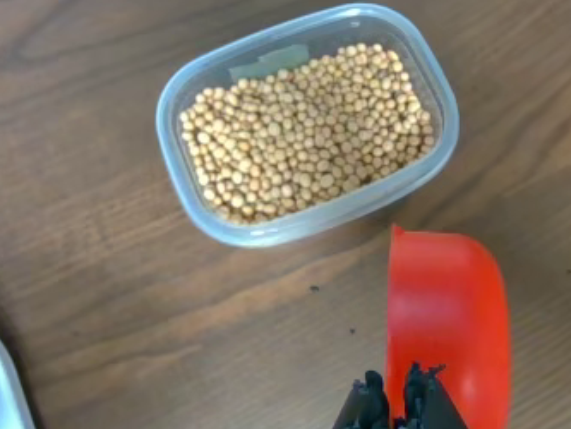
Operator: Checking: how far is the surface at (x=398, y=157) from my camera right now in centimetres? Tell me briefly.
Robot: 32.0 cm from the camera.
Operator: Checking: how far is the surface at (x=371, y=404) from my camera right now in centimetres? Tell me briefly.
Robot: 8.8 cm from the camera.
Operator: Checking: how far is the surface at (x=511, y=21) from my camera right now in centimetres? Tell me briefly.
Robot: 39.0 cm from the camera.
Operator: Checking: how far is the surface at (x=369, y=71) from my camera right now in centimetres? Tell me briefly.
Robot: 33.9 cm from the camera.
